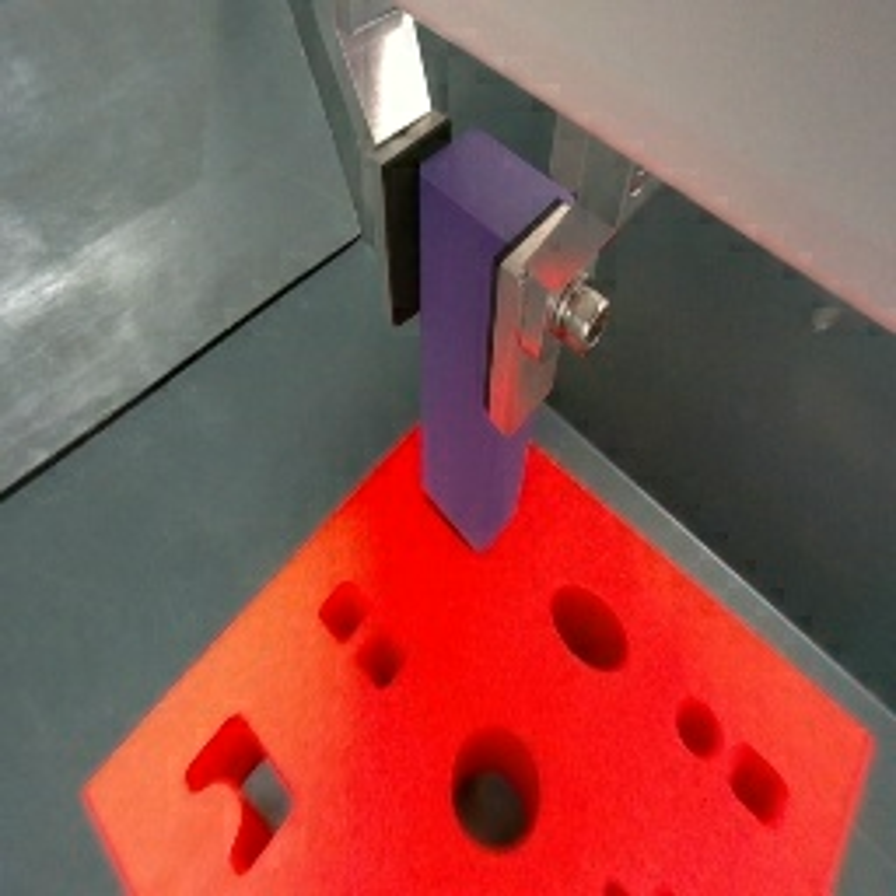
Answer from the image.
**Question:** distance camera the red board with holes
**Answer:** 231 millimetres

